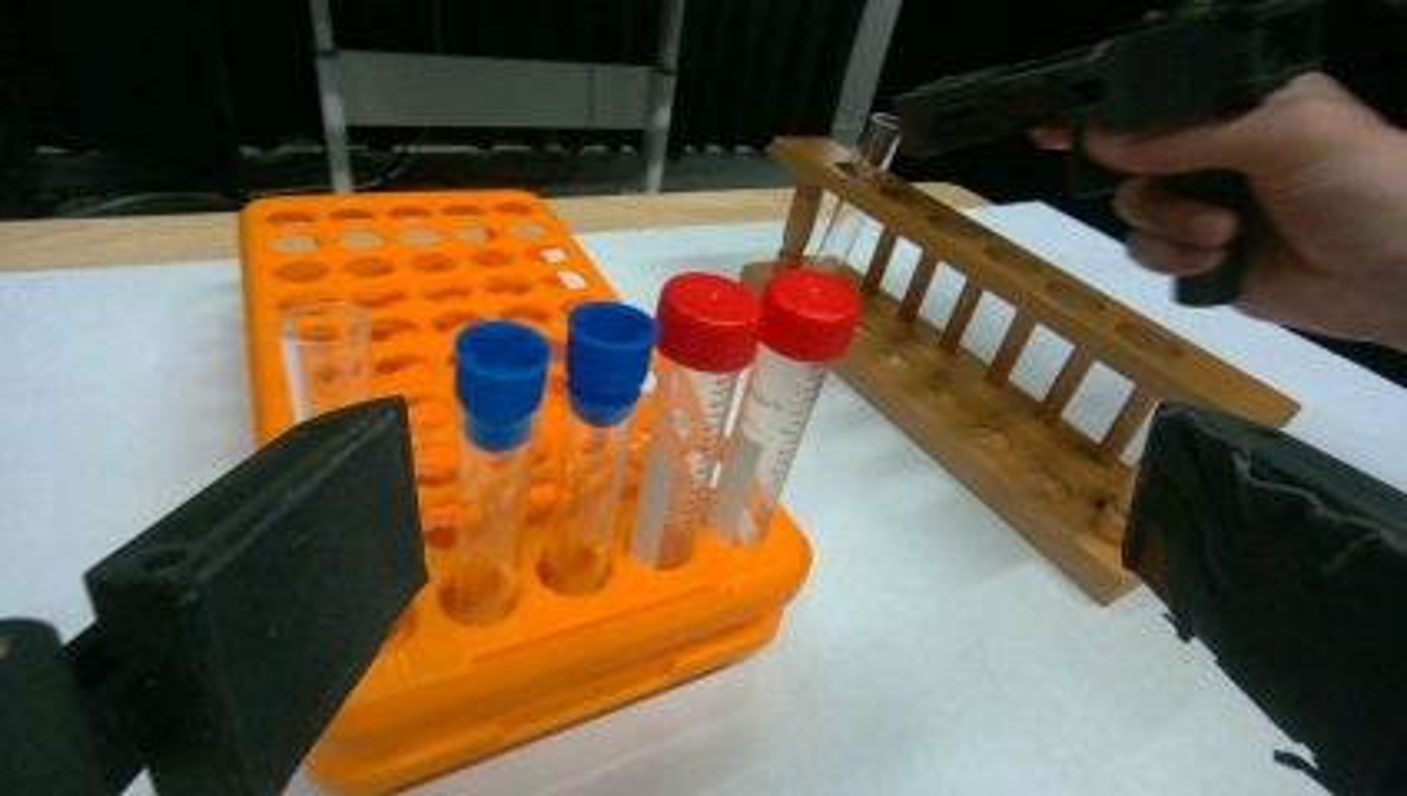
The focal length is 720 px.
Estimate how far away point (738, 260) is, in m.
0.43
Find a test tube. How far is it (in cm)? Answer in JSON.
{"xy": [808, 300], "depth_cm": 14.8}
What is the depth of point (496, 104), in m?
1.65
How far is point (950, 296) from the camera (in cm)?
44.7
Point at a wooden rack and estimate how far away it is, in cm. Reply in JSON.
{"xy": [1046, 472], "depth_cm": 29.3}
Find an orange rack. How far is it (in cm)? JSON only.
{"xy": [456, 257], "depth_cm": 28.2}
